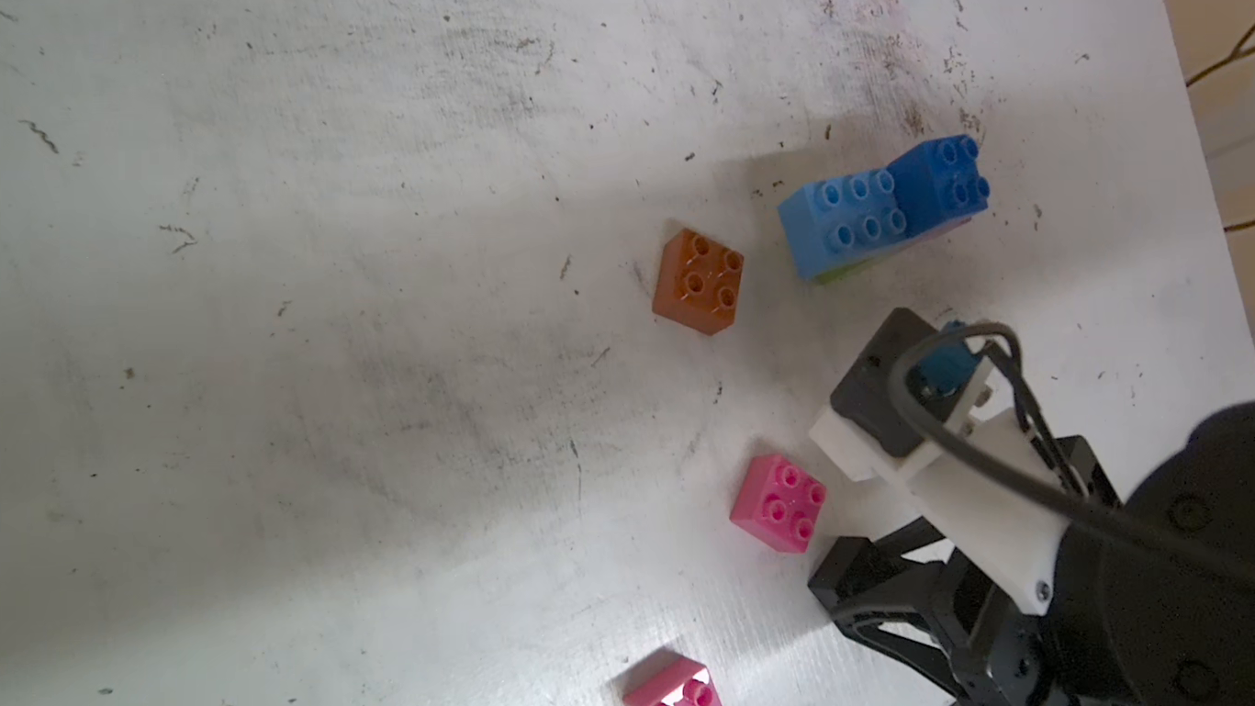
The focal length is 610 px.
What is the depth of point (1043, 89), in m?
0.43
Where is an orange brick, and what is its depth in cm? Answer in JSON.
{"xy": [697, 279], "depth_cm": 25.9}
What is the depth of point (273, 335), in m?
0.20
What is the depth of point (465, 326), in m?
0.23
